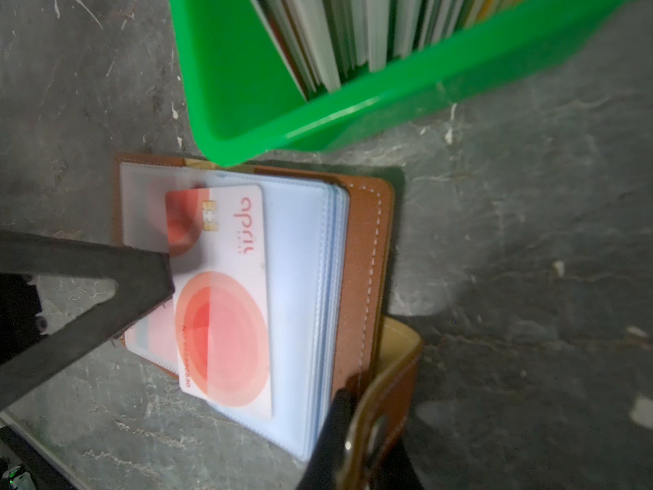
The up/down move of the end effector in its own frame that lines it up with the sleeve at pixel <145, 199> is 1.8 inches up.
The up/down move of the end effector in its own frame that lines it up with the tray at pixel <249, 97> is 3.5 inches up.
The up/down move of the end effector in its own frame that lines it up with the card at pixel <223, 297> is 0.9 inches up.
The up/down move of the end effector in its own frame that lines it up with the holder at pixel <361, 263> is 1.7 inches up.
